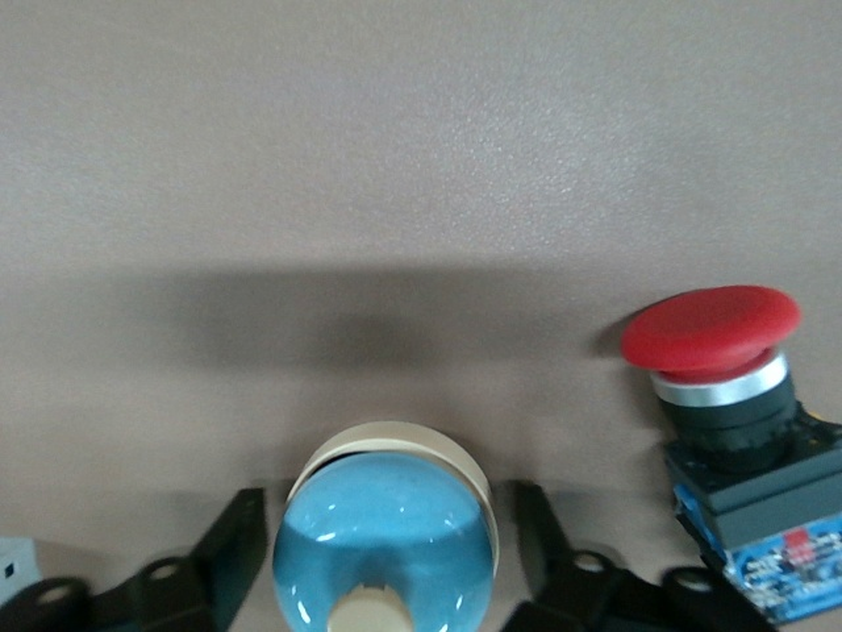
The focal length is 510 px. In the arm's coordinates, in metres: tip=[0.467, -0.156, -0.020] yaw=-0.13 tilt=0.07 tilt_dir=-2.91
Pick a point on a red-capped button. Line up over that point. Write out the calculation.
Red-capped button: at (703, 335)
Going straight down, the gripper lands at: (390, 503)
Error right in the image ≈ 0.076 m
Error up in the image ≈ 0.061 m
Image right, in the arm's axes = (cos(yaw), sin(yaw)) = (cos(-0.13), sin(-0.13)) = (0.992, -0.130)
Image up, in the arm's axes = (-sin(yaw), cos(yaw)) = (0.130, 0.992)
Move = error right × image right + error up × image up = 0.076 × (0.992, -0.130) + 0.061 × (0.130, 0.992) = (0.083, 0.051) m
Target = tip + move = (0.467, -0.156) + (0.083, 0.051) = (0.550, -0.105) m
Distance to move = √(0.083² + 0.051²) = 0.097 m
Already lined up (within 0.02 m)? 0.097 ≥ 0.02, so no
